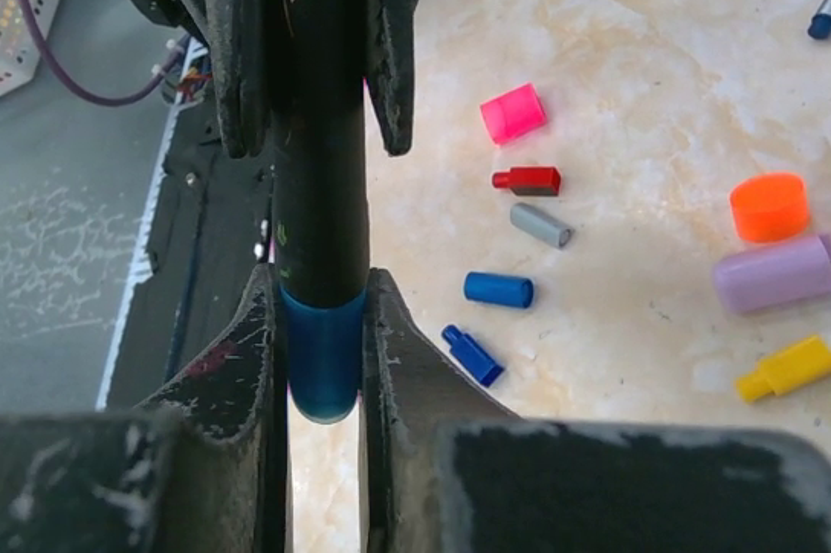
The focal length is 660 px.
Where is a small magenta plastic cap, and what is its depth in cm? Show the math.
Location: (510, 112)
Opposite edges: (486, 127), (540, 102)
Size in the image = √((540 − 486)² + (127 − 102)²) = 60 px
Actual size ≈ 3.2 cm
Distance = focal length × actual size ÷ size in the image = 660 × 3.2 ÷ 60 = 35.2 cm
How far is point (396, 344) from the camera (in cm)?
9.9
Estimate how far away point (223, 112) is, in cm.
8.2
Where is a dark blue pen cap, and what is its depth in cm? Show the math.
Location: (483, 364)
Opposite edges: (443, 329), (495, 379)
Size in the image = √((495 − 443)² + (379 − 329)²) = 72 px
Actual size ≈ 3.5 cm
Distance = focal length × actual size ÷ size in the image = 660 × 3.5 ÷ 72 = 32.1 cm
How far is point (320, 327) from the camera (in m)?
0.110
